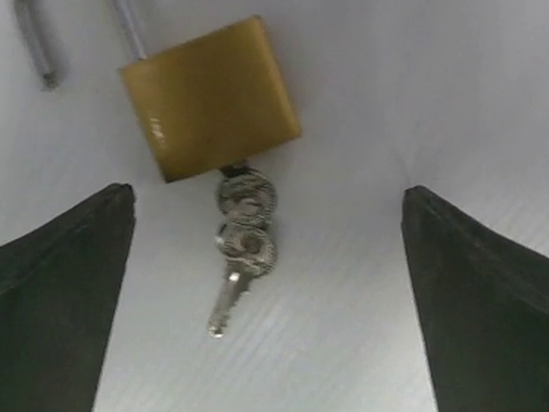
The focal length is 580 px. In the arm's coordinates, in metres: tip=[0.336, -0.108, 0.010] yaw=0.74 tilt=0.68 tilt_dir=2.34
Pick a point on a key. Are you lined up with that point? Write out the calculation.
Key: pixel (243, 196)
Where the gripper would land if lowered vertically: (264, 201)
Error right in the picture ≈ -0.005 m
Error up in the picture ≈ 0.000 m
Picture right, in the arm's axes = (cos(yaw), sin(yaw)) = (cos(0.74), sin(0.74)) = (0.738, 0.674)
Picture up, in the arm's axes = (-sin(yaw), cos(yaw)) = (-0.674, 0.738)
Move = error right * picture right + error up * picture up = -0.005 * (0.738, 0.674) + 0.000 * (-0.674, 0.738) = (-0.004, -0.003) m
New position = tip + move = (0.336, -0.108) + (-0.004, -0.003) = (0.332, -0.111) m
Distance to move = sqrt((-0.004)^2 + (-0.003)^2) = 0.005 m
Lined up (within 0.02 m)? 0.005 < 0.02, so yes
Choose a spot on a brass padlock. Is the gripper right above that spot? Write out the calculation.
Brass padlock: pixel (212, 96)
Where the gripper would land if lowered vertically: (264, 201)
Error right in the picture ≈ -0.011 m
Error up in the picture ≈ 0.028 m
Picture right, in the arm's axes = (cos(yaw), sin(yaw)) = (cos(0.74), sin(0.74)) = (0.738, 0.674)
Picture up, in the arm's axes = (-sin(yaw), cos(yaw)) = (-0.674, 0.738)
Move = error right * picture right + error up * picture up = -0.011 * (0.738, 0.674) + 0.028 * (-0.674, 0.738) = (-0.027, 0.013) m
New position = tip + move = (0.336, -0.108) + (-0.027, 0.013) = (0.309, -0.095) m
Distance to move = sqrt((-0.027)^2 + 0.013^2) = 0.030 m
Lined up (within 0.02 m)? 0.030 >= 0.02, so no
